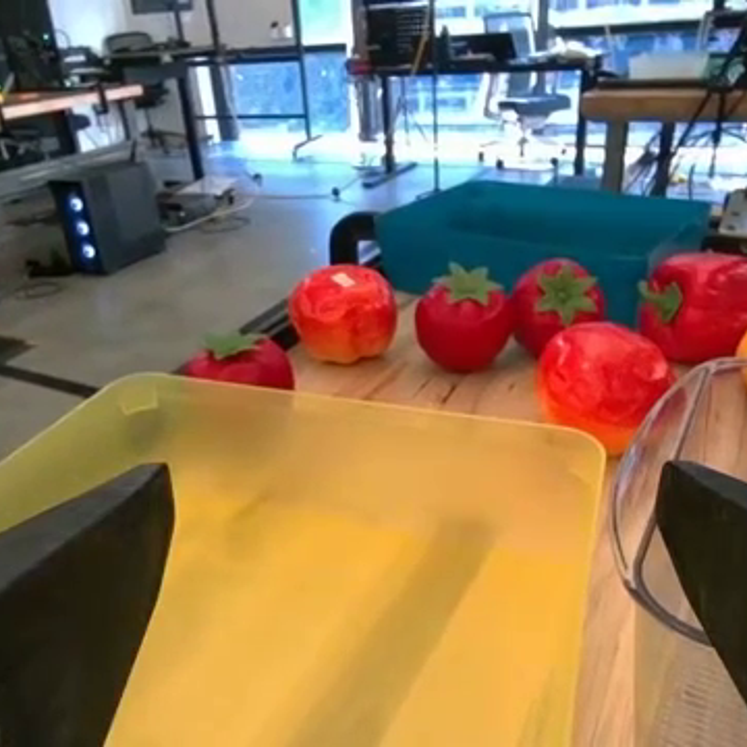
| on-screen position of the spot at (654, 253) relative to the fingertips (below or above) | Above. |
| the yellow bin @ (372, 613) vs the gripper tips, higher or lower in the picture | Lower. |
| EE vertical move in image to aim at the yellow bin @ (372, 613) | Down. |
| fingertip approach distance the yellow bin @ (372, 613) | 0.146 metres. |
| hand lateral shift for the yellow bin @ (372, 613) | Left: 0.002 metres. |
